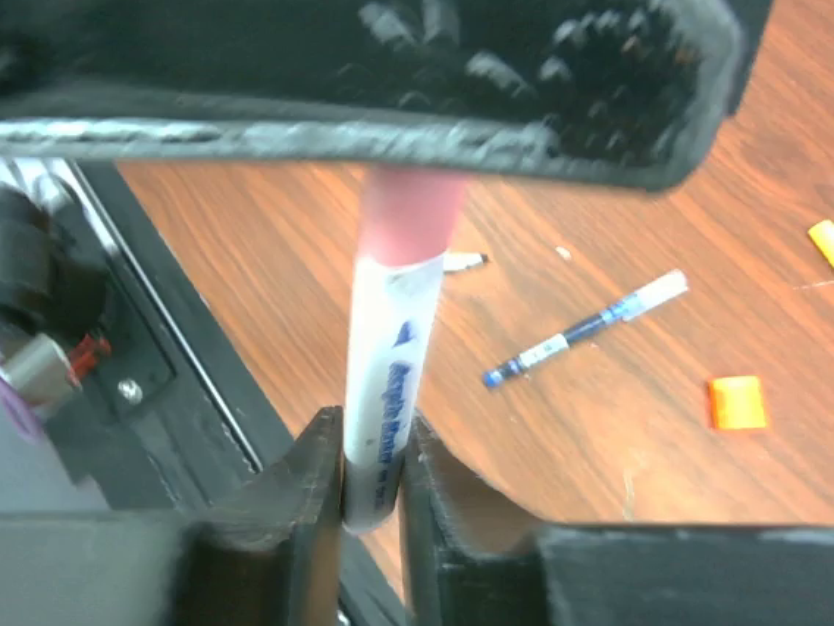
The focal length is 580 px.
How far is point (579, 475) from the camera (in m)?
0.365
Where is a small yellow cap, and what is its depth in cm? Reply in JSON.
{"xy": [734, 397], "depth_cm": 33.9}
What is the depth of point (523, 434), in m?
0.377
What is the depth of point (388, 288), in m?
0.081
